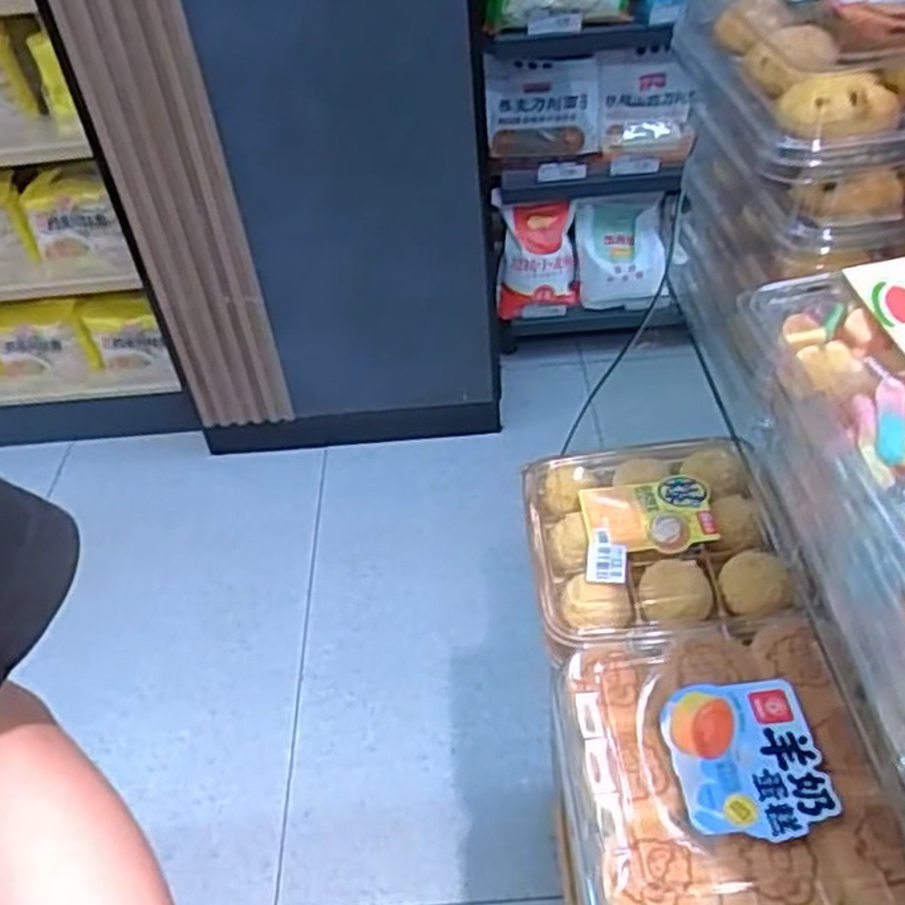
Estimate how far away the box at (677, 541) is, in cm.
73.4
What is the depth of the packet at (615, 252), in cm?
186.9
